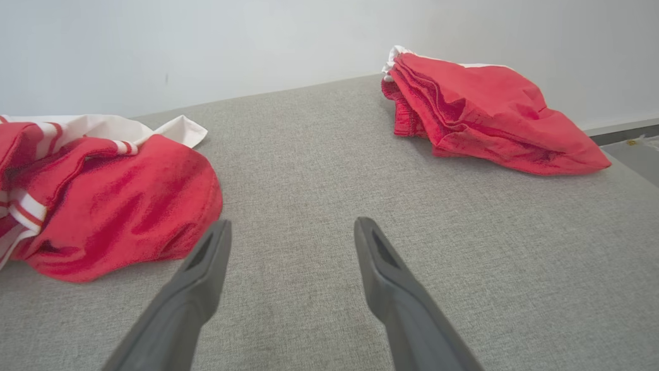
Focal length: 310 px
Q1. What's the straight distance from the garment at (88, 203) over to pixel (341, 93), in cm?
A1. 30.5 cm

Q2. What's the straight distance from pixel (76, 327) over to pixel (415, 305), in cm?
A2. 19.6 cm

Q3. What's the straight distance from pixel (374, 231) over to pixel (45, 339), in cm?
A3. 20.0 cm

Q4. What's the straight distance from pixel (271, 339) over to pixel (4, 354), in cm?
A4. 15.7 cm

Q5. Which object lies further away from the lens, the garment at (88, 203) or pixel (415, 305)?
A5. the garment at (88, 203)

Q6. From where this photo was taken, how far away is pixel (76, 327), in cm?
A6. 15.8 cm

